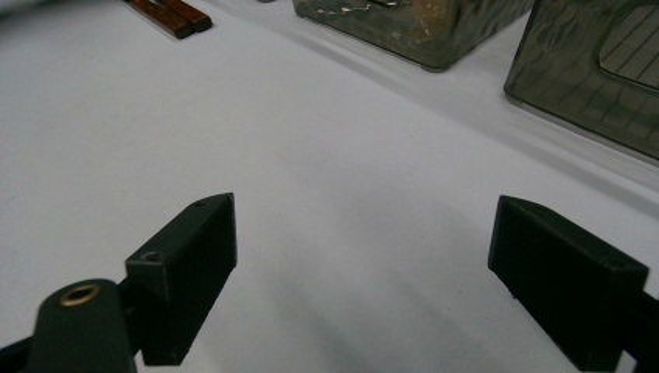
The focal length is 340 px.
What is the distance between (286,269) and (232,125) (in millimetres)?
102

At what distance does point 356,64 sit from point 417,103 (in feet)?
0.19

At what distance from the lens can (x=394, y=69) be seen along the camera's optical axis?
0.723 ft

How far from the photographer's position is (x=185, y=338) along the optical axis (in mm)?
70

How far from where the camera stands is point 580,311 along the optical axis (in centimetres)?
6.8

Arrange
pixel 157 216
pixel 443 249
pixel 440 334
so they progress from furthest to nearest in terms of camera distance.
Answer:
1. pixel 157 216
2. pixel 443 249
3. pixel 440 334

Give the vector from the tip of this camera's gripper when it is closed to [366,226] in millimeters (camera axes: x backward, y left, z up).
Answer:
(-36, -7, -11)

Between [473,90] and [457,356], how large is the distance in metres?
0.15

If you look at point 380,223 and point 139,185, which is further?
point 139,185

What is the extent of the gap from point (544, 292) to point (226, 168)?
150 mm

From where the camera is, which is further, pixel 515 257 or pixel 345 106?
pixel 345 106

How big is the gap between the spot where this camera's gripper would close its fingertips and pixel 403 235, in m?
0.04

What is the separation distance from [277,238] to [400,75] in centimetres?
13.4

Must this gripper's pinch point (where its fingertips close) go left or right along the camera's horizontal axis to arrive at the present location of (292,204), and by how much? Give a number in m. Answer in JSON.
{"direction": "left", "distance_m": 0.026}

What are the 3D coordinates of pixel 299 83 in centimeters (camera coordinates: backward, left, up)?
(-22.1, 2.0, 6.8)

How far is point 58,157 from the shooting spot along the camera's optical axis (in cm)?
19.9

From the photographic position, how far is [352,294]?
0.425ft

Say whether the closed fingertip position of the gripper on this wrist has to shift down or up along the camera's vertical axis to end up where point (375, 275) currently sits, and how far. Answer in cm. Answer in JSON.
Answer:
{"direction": "down", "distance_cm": 2.9}

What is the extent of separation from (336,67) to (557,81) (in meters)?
0.13

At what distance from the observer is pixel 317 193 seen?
0.16m

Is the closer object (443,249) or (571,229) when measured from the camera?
(571,229)

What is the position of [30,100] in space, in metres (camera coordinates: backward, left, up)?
(-0.243, 0.217, 0.063)

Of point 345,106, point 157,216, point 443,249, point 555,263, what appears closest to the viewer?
point 555,263

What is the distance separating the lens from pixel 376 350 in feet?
0.38

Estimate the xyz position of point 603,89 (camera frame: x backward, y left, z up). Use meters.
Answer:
(-0.152, -0.124, 0.044)

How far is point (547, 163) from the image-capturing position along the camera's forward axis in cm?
16.1

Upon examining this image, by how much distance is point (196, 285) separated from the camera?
7.4 centimetres
